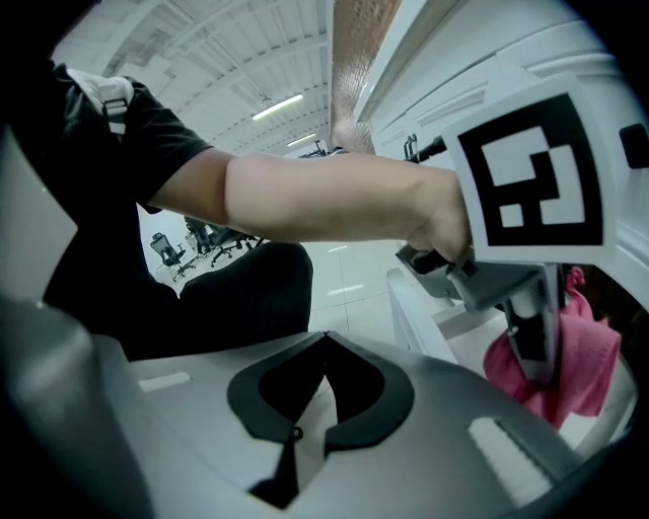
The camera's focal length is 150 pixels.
**Between the spot at (411, 169) and the spot at (417, 142), how far is it? (in cm)**
36.3 cm

**Find the distance between the spot at (427, 217) and the camera. (in cm)**
7.9 cm

**How far are the spot at (357, 223) and the spot at (427, 217) from each other? (in cm)**
4.8 cm

**Find out if the spot at (350, 184) is farther than 19 cm from the camera
True or false?**
False

**Checking: how far is the spot at (411, 169) from my camera right now? (in cm)**
7.7 cm

**Any idea how far the spot at (401, 146) is from the spot at (350, 184)? (in cm)**
45.6 cm

